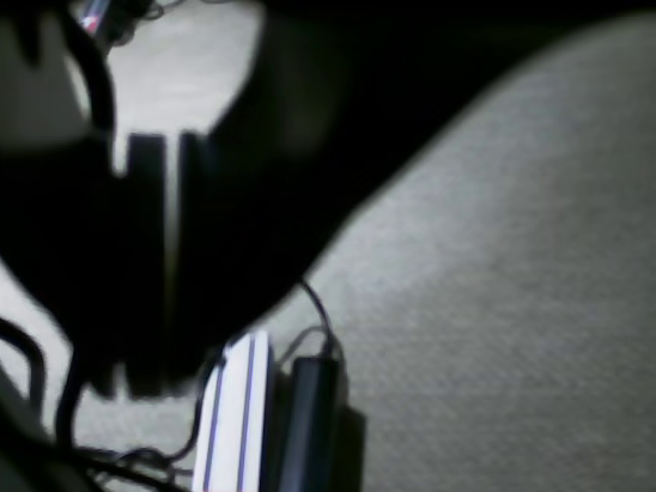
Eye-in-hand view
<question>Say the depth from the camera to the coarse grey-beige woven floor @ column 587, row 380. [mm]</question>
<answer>673 mm</answer>
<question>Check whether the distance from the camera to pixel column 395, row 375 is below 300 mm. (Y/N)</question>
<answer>N</answer>
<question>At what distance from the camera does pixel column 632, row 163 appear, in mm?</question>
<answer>892 mm</answer>
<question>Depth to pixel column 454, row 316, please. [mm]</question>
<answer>730 mm</answer>
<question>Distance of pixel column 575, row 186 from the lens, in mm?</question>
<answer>871 mm</answer>
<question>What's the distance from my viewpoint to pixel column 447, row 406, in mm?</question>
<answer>648 mm</answer>
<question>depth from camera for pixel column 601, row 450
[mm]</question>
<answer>621 mm</answer>
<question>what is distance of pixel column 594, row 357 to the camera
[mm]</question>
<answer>691 mm</answer>
